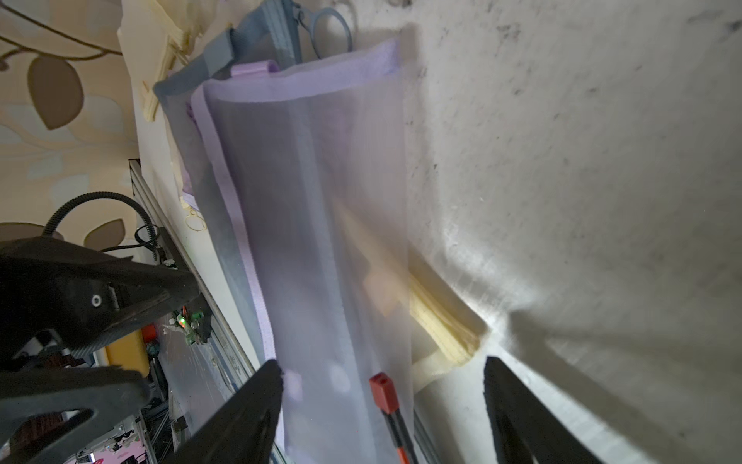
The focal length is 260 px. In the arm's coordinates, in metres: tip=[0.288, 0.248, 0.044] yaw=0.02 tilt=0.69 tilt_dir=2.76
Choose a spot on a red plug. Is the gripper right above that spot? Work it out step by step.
Red plug: at (381, 385)
Spot straight below the gripper: (421, 331)
Error right in the image ≈ -0.012 m
Error up in the image ≈ -0.022 m
Image right, in the arm's axes = (cos(yaw), sin(yaw)) = (cos(0.02), sin(0.02)) = (1.000, 0.020)
Image up, in the arm's axes = (-sin(yaw), cos(yaw)) = (-0.020, 1.000)
Move = error right * image right + error up * image up = -0.012 * (1.000, 0.020) + (-0.022) * (-0.020, 1.000) = (-0.012, -0.022) m
New position = tip + move = (0.288, 0.248) + (-0.012, -0.022) = (0.276, 0.226) m
Distance to move = sqrt((-0.012)^2 + (-0.022)^2) = 0.025 m
Lined up (within 0.02 m)? 0.025 >= 0.02, so no
